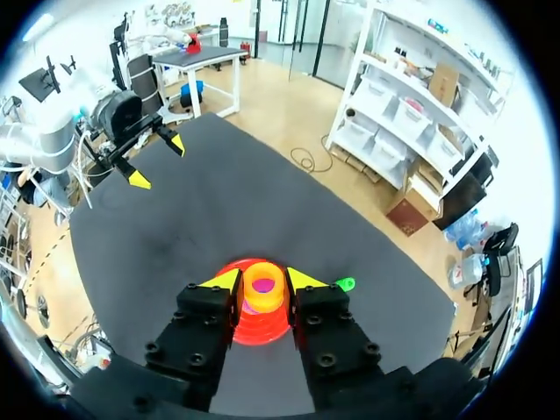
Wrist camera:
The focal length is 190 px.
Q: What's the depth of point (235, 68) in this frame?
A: Estimated at 1480 millimeters.
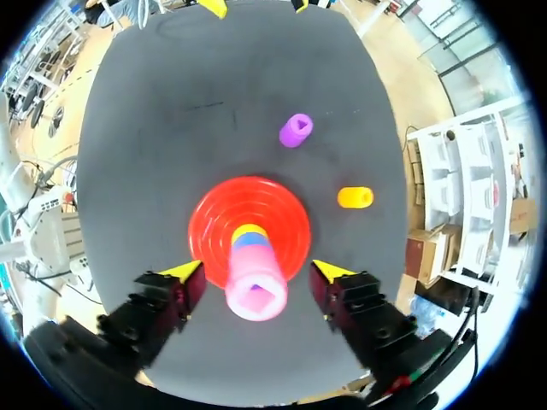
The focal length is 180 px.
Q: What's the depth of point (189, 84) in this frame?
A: Estimated at 240 millimeters.
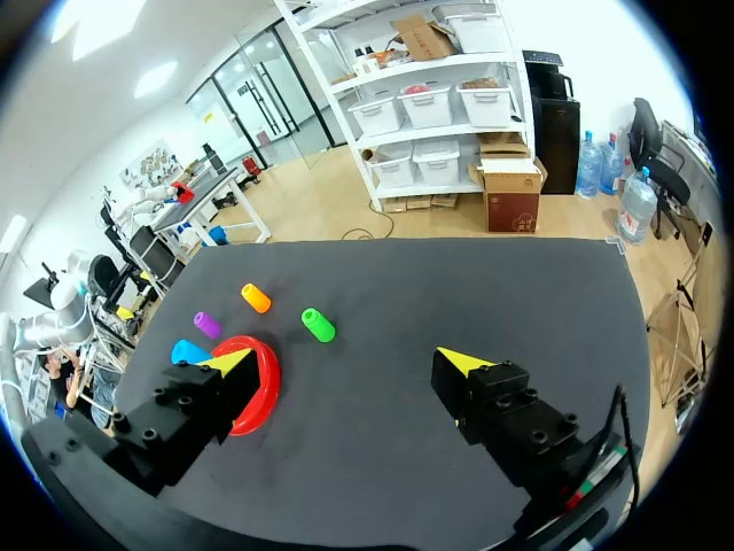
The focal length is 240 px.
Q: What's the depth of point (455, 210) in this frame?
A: Estimated at 1542 millimeters.
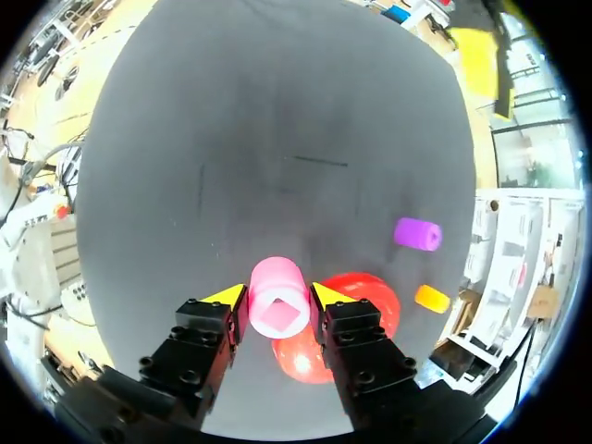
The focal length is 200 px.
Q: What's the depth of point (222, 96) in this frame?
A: Estimated at 163 millimeters.
